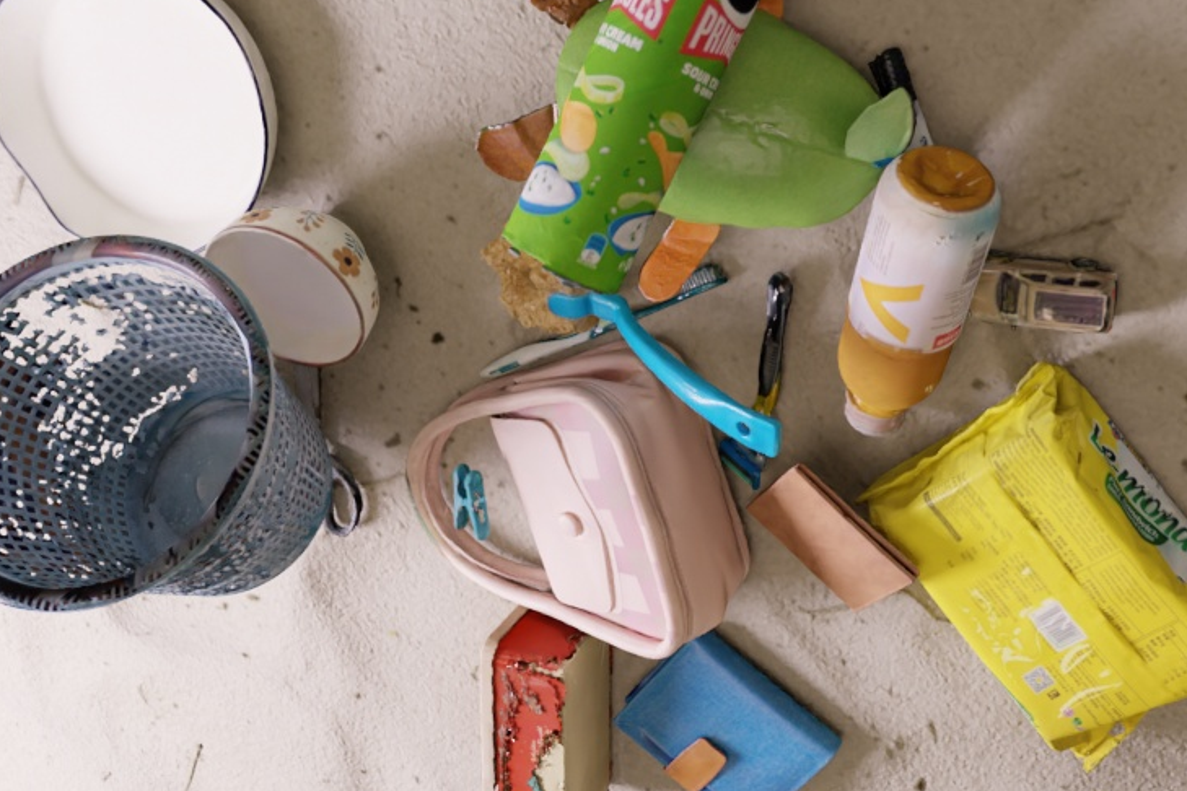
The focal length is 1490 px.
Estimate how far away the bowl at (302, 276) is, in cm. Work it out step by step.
Edge pixels: (251, 211), (353, 355)
Physical size across the view: about 11.4 cm
Size in the image = sqrt((353 - 251)^2 + (355 - 211)^2) = 176 px
Distance from the camera = focal length * physical size / size in the image = 1490 * 11.4 / 176 = 96.5 cm
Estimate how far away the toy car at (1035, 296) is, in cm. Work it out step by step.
Edge pixels: (974, 290), (1116, 302)
Physical size across the view: about 8.2 cm
Size in the image = sqrt((1116 - 974)^2 + (302 - 290)^2) = 143 px
Distance from the camera = focal length * physical size / size in the image = 1490 * 8.2 / 143 = 85.4 cm
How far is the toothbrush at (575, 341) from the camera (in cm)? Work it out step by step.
Edge pixels: (483, 377), (724, 269)
Physical size across the view: about 17.0 cm
Size in the image = sqrt((724 - 483)^2 + (377 - 269)^2) = 264 px
Distance from the camera = focal length * physical size / size in the image = 1490 * 17.0 / 264 = 95.9 cm
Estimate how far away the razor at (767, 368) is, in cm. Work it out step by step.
Edge pixels: (792, 281), (737, 477)
Physical size across the view: about 12.8 cm
Size in the image = sqrt((792 - 737)^2 + (477 - 281)^2) = 204 px
Distance from the camera = focal length * physical size / size in the image = 1490 * 12.8 / 204 = 93.5 cm
